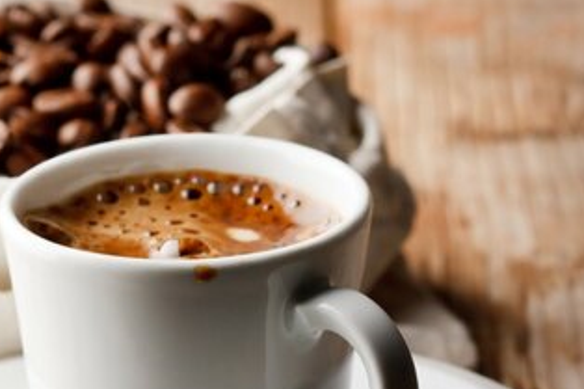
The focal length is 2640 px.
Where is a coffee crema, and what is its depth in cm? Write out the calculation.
Pixel: (183, 214)
Edges: (23, 218), (331, 214)
Apparent size = √((331 − 23)² + (218 − 214)²) = 308 px
Physical size ≈ 5.7 cm
Distance from the camera = focal length × physical size ÷ apparent size = 2640 × 5.7 ÷ 308 = 48.9 cm
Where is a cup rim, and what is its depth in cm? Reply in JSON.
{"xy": [188, 267], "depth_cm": 44.6}
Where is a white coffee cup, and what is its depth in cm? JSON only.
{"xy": [201, 369], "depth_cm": 45.7}
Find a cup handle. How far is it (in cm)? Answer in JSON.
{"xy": [382, 386], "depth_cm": 44.1}
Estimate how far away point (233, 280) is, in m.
0.45
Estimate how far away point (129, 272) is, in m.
0.45
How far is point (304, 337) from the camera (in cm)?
45.8
